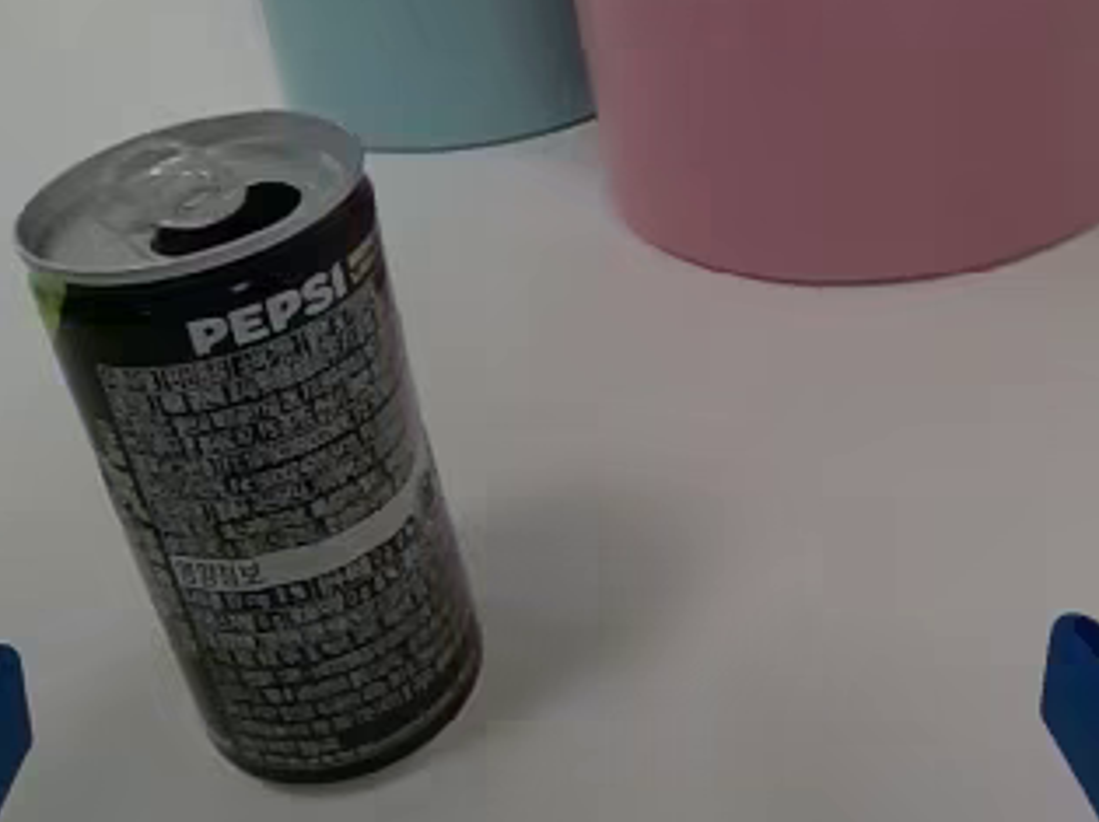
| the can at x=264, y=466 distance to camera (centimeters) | 20 |
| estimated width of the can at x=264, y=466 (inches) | 2 |
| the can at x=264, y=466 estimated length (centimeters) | 11 |
